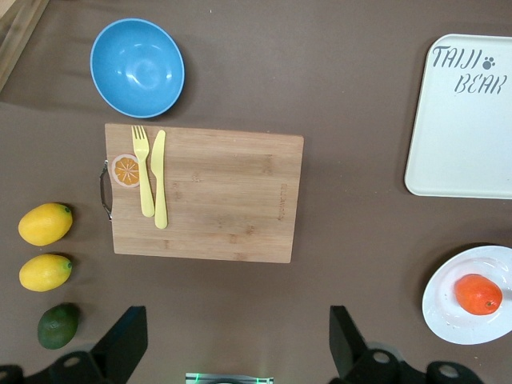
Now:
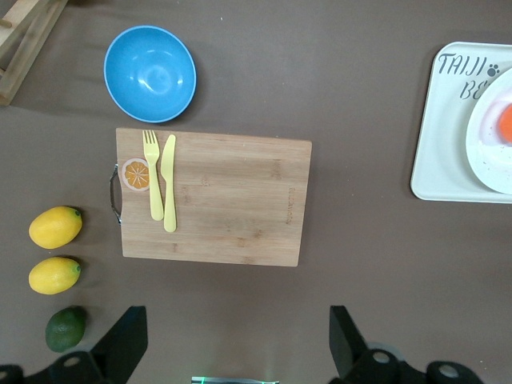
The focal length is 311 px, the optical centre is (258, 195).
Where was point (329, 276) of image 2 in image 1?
[322, 273]
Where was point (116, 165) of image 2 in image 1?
[106, 161]
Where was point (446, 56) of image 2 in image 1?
[440, 49]
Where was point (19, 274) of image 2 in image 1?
[9, 271]
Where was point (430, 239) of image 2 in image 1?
[424, 235]
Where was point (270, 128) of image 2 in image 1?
[261, 123]
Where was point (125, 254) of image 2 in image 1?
[116, 251]
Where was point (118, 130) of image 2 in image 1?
[106, 125]
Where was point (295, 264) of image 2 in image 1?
[288, 260]
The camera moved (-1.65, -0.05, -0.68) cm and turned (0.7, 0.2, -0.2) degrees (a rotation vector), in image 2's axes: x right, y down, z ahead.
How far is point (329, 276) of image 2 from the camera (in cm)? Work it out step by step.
In image 1: (322, 273)
Lens distortion: small
Without the rotation = (322, 273) rotated by (-0.7, -0.2, 0.2) degrees = (321, 277)
Disparity in x = 321 − 329 = -8 px, too small to triangulate
Depth by eye ≈ 60.9 cm
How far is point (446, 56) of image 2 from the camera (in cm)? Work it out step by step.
In image 1: (440, 49)
Lens distortion: small
Without the rotation = (440, 49) rotated by (-0.7, -0.2, 0.2) degrees = (438, 55)
Disparity in x = 438 − 446 = -8 px, too small to triangulate
Depth by eye ≈ 50.2 cm
